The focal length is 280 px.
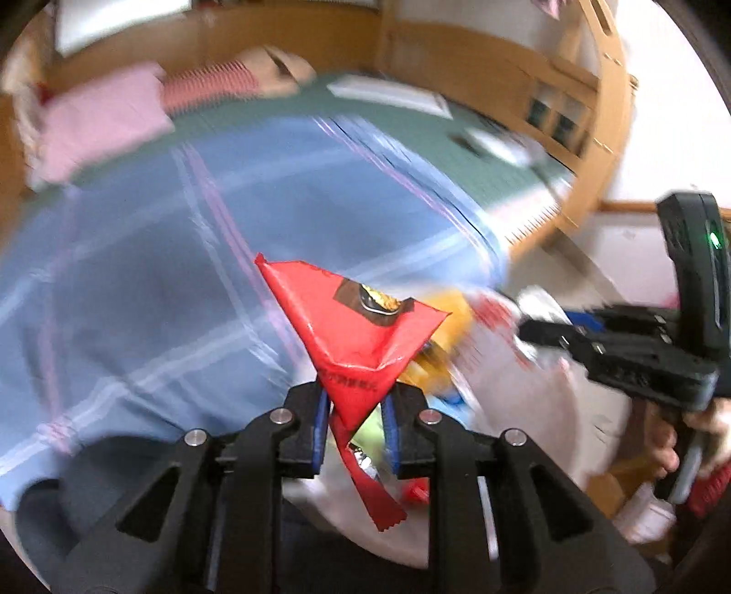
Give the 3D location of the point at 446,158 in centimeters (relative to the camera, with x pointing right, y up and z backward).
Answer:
(23.3, 34.1, -62.0)

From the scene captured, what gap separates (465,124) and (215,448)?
1.193 meters

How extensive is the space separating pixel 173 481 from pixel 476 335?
31.4cm

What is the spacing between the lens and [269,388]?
0.845 feet

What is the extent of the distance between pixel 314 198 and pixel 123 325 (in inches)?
13.31

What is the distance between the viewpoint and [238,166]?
0.483 m

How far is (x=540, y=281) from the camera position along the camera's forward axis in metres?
0.940

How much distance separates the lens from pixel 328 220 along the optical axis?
40.2 centimetres

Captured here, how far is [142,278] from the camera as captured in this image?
297mm

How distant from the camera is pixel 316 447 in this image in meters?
0.068

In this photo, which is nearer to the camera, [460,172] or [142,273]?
[142,273]

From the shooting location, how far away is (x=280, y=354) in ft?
0.892

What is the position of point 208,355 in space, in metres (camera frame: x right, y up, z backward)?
(-0.148, -0.063, -0.255)

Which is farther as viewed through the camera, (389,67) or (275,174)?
(389,67)

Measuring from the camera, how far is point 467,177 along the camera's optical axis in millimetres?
568

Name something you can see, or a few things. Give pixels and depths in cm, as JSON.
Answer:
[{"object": "red snack wrapper", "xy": [352, 329], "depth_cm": 9.1}, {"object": "white trash bin", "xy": [532, 388], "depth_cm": 25.6}]

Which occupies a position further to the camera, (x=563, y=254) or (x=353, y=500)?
(x=563, y=254)

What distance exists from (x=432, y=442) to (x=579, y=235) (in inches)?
55.76
